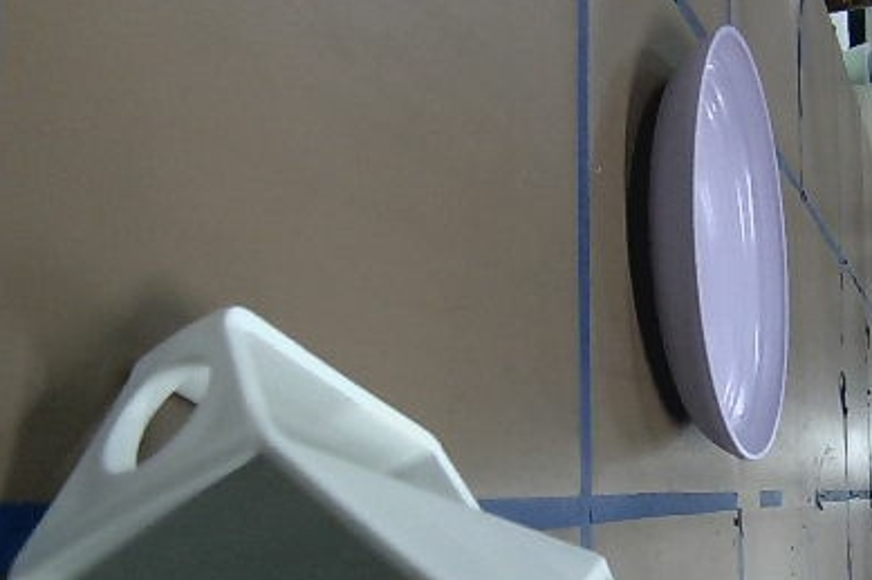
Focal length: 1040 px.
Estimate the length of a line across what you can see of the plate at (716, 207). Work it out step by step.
Actual span ≈ 17.0 cm
Edge pixels: (701, 45), (735, 453)
Span in the image = √((735 - 701)² + (453 - 45)²) = 409 px
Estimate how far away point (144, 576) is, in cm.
13.1
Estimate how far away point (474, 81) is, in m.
0.285
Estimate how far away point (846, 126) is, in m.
1.131
